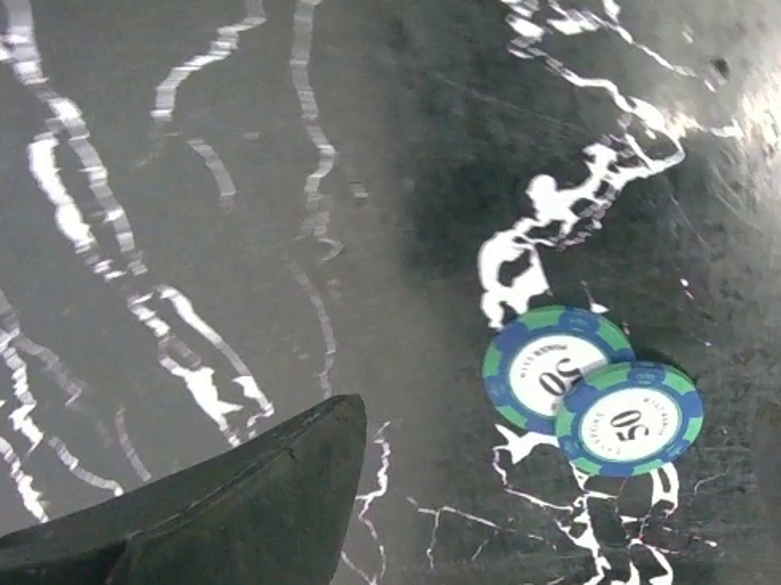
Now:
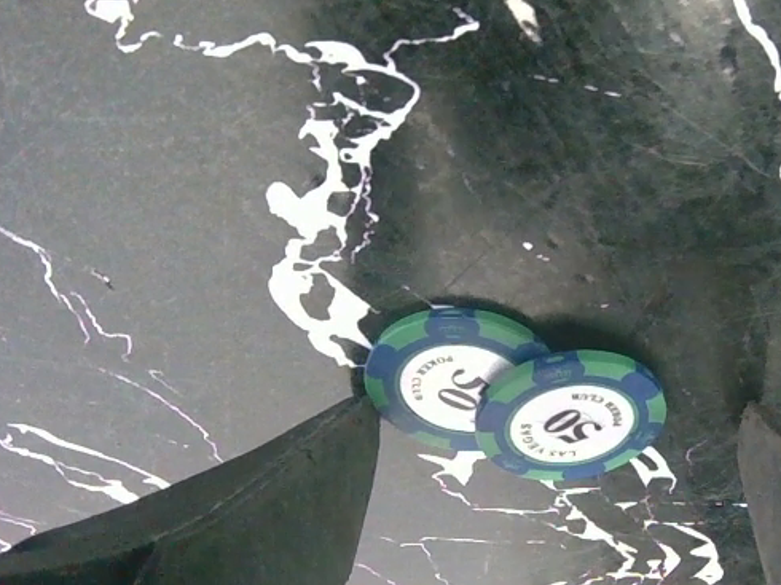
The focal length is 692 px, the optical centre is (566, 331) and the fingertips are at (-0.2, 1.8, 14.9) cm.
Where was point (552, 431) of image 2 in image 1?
[614, 425]
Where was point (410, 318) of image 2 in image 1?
[552, 307]
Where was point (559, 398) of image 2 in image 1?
[634, 398]
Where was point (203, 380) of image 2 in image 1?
[369, 302]
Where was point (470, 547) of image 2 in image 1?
[477, 528]
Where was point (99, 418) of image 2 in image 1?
[248, 305]
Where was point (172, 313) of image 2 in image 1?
[392, 239]
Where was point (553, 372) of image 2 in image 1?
[643, 373]
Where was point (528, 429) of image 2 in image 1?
[599, 418]
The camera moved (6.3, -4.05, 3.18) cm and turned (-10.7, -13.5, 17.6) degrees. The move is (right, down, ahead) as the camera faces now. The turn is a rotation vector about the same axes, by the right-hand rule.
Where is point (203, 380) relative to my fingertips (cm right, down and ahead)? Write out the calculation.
In image 1: (369, 302)
Lens distortion: small
Without the rotation = (369, 302) rotated by (10.7, 13.5, -17.6) degrees = (514, 211)
Shift in x = 514 - 203 = 311 px
Pixels from centre = 514 - 566 = -52 px
Depth = (focal length * move right - pixels from centre * move ahead) / shift = (692 * 6.3 - (-52) * 3.18) / 311 = (4359.6 - (-165.36)) / 311 = 4524.96 / 311 = 14.5 cm
Right of the camera = (x - centre x) * depth / focal length = (203 - 566) * 14.5 / 692 = -7.6 cm
Down from the camera = (y - centre y) * depth / focal length = (380 - 331) * 14.5 / 692 = 1.0 cm
Offset = (right, down, depth) - fingertips = (-7.6, 1.0, 14.5) - (-0.2, 1.8, 14.9) = (-7.4, -0.8, -0.4) cm
Is that point where the fingertips would close? no
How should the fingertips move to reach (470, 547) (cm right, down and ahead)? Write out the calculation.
In image 1: (477, 528)
Lens distortion: small
Without the rotation = (477, 528) rotated by (10.7, 13.5, -17.6) degrees = (682, 388)
Shift in x = 682 - 470 = 212 px
Pixels from centre = 682 - 566 = 116 px
Depth = (focal length * move right - pixels from centre * move ahead) / shift = (692 * 6.3 - 116 * 3.18) / 212 = (4359.6 - 368.88) / 212 = 3990.72 / 212 = 18.8 cm
Right of the camera = (x - centre x) * depth / focal length = (470 - 566) * 18.8 / 692 = -2.6 cm
Down from the camera = (y - centre y) * depth / focal length = (547 - 331) * 18.8 / 692 = 5.9 cm
Offset = (right, down, depth) - fingertips = (-2.6, 5.9, 18.8) - (-0.2, 1.8, 14.9) = (-2.4, 4.1, 3.9) cm
Is that point where the fingertips would close? no
